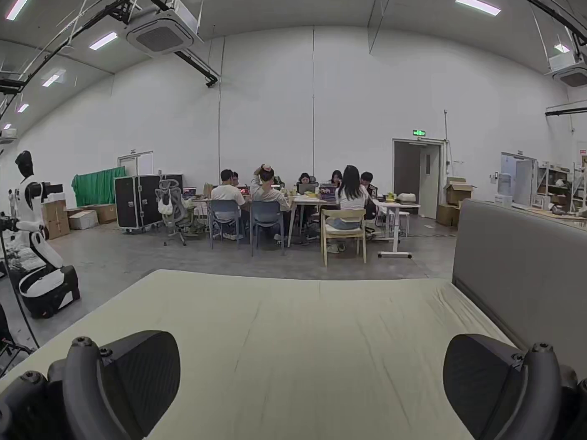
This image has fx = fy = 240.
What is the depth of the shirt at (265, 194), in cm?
330.1
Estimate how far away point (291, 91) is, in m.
5.571
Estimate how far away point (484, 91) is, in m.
5.198
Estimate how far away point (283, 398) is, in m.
0.554
